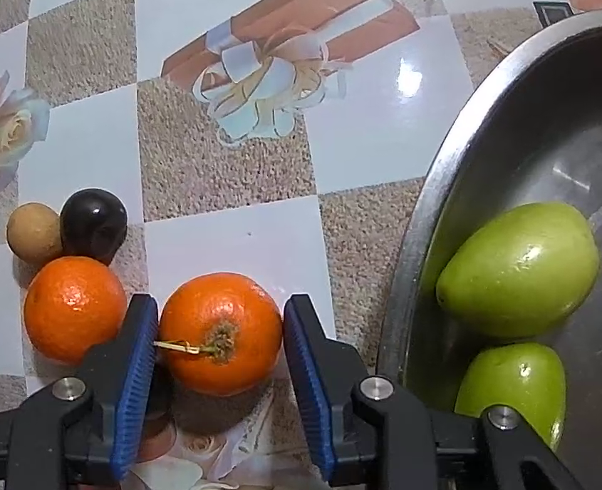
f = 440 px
* **camera depth of the spot at (429,414):** 7.7 cm
* **camera-to-spot at (147,462) distance:** 14.8 cm
* **depth at the spot at (118,58):** 16.9 cm
* **depth at the spot at (209,118):** 16.0 cm
